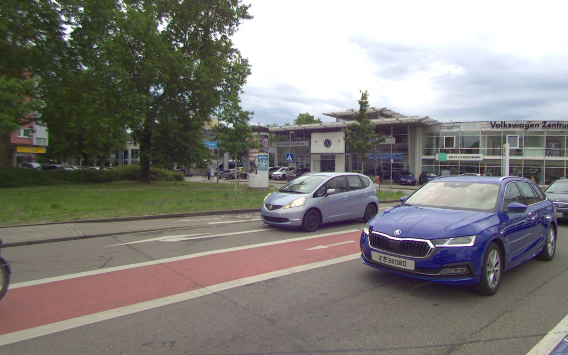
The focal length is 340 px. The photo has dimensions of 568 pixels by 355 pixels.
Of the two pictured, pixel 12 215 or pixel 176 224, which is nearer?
pixel 176 224

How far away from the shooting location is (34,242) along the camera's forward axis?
741cm

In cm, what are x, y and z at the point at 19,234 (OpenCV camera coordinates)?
(-583, 121, 790)

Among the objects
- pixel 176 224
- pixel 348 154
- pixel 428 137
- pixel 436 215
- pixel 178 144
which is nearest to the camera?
pixel 436 215

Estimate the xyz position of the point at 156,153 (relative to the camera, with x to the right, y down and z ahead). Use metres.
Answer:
(-10.05, -1.86, 27.66)

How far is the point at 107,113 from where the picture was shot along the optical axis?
22.7 metres

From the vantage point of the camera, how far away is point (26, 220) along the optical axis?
9798mm

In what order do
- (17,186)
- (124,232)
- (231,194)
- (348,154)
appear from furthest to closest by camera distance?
1. (348,154)
2. (17,186)
3. (231,194)
4. (124,232)

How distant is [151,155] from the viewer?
27822 millimetres

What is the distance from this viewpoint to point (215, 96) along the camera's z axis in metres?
27.1

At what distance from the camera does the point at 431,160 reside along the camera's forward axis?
144 ft

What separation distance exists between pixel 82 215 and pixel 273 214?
639cm

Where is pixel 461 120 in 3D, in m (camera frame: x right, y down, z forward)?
(20.82, -6.47, 39.44)

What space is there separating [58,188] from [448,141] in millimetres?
42836

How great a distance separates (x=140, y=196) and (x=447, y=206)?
54.9 ft

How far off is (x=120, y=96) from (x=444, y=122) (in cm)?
3484

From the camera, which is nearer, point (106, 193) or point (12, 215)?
point (12, 215)

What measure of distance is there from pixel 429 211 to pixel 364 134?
18378 millimetres

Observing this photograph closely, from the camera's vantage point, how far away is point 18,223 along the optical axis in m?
9.24

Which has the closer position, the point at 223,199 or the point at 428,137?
the point at 223,199

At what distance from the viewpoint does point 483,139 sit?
3912cm

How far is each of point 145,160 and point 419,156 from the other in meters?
31.5

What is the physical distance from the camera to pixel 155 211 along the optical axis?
455 inches
